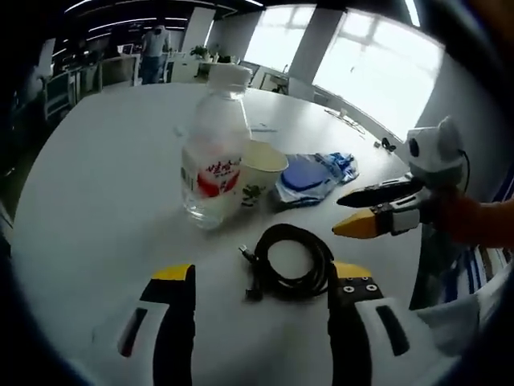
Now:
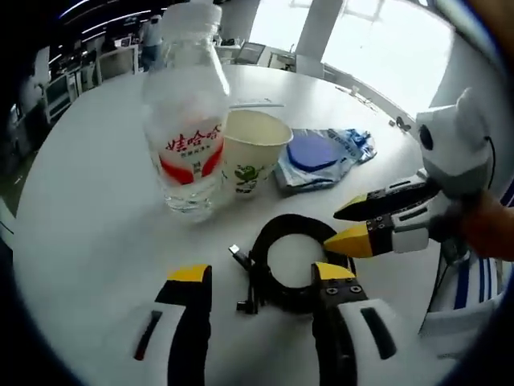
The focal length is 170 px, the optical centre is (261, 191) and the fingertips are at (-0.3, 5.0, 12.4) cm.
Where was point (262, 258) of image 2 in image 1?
[264, 255]
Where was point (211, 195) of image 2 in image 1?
[224, 206]
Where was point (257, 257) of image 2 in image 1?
[260, 255]
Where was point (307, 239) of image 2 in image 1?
[298, 244]
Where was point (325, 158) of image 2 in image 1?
[312, 180]
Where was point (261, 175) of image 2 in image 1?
[262, 193]
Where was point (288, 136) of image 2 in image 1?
[285, 163]
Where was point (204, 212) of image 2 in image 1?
[218, 220]
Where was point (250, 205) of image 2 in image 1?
[251, 217]
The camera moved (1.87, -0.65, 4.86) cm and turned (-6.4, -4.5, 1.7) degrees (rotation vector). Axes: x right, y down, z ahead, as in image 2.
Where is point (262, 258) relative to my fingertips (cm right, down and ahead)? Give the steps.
Same point in image 1: (264, 255)
Lens distortion: small
With the camera's turn undone = (264, 255) rotated by (6.4, 4.5, -1.7) degrees = (279, 234)
Parallax in y = 234 − 258 = -24 px
Pixels from centre = 234 − 191 = 43 px
Depth = (focal length × move down − pixels from centre × move ahead) / parallax = (170 × (-0.65) − 43 × 4.86) / (-24) = (-110.5 − 208.98) / (-24) = -319.48 / (-24) = 13.3 cm
Right of the camera ≈ 0.1 cm
Down from the camera ≈ 5.5 cm
Offset = (right, down, depth) − fingertips = (0.1, 5.5, 13.3) − (-0.3, 5.0, 12.4) = (0.4, 0.5, 0.9) cm
Between the fingers? maybe
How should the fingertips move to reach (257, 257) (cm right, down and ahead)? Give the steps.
Same point in image 1: (260, 255)
Lens distortion: small
With the camera's turn undone = (260, 255) rotated by (6.4, 4.5, -1.7) degrees = (275, 234)
Parallax in y = 234 − 257 = -23 px
Pixels from centre = 234 − 191 = 43 px
Depth = (focal length × move down − pixels from centre × move ahead) / parallax = (170 × (-0.65) − 43 × 4.86) / (-23) = (-110.5 − 208.98) / (-23) = -319.48 / (-23) = 13.9 cm
Right of the camera ≈ -0.4 cm
Down from the camera ≈ 5.7 cm
Offset = (right, down, depth) − fingertips = (-0.4, 5.7, 13.9) − (-0.3, 5.0, 12.4) = (-0.1, 0.7, 1.5) cm
Between the fingers? maybe
